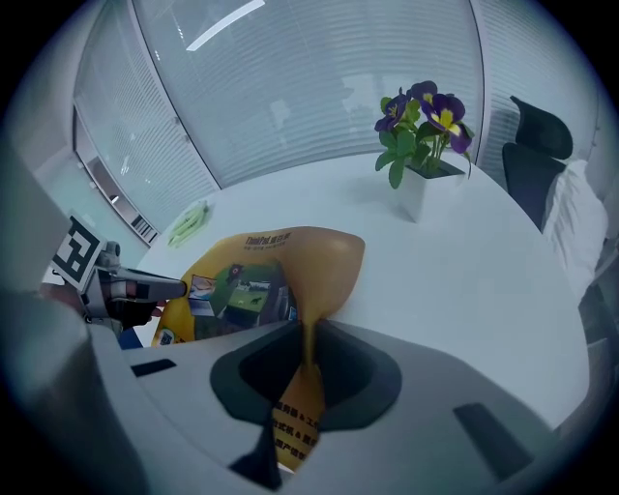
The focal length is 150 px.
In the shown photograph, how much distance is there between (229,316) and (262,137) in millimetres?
528

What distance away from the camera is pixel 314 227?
18.9 cm

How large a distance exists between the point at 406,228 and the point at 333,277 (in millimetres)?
114

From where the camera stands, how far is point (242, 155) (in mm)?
465

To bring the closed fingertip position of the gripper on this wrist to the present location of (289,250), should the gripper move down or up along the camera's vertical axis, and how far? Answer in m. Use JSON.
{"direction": "up", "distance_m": 0.049}

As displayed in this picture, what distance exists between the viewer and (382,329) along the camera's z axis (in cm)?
10.7

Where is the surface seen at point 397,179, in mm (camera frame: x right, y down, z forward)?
(82, -64, 118)

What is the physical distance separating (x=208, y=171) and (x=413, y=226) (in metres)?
0.739

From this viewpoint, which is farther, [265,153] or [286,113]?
[265,153]

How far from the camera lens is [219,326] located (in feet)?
0.465

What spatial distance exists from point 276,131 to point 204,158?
342 millimetres

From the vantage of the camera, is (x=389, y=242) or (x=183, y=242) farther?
(x=183, y=242)

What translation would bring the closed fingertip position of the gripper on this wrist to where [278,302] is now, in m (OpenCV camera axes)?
(-0.025, 0.003, 0.034)

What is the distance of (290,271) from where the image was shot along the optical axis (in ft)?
0.502

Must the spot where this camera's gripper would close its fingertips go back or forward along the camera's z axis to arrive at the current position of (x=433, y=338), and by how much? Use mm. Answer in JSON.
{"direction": "back", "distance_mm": 20}

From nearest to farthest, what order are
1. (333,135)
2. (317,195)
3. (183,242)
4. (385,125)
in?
(385,125), (317,195), (183,242), (333,135)

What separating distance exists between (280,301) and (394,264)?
0.123 meters

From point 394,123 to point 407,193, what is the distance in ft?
0.268

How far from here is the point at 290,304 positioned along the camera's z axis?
0.444 ft

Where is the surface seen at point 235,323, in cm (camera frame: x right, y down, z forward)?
(-8.2, 8.4, 14.0)

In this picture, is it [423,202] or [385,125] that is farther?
[423,202]

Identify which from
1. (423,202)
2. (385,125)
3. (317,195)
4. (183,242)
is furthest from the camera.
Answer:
(183,242)

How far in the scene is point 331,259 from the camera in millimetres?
148

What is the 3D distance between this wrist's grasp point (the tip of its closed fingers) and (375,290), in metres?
0.074

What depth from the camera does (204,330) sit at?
142 millimetres

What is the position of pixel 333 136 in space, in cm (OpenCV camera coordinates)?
(7.1, -34.2, 38.8)

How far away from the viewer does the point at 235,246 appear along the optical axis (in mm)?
216
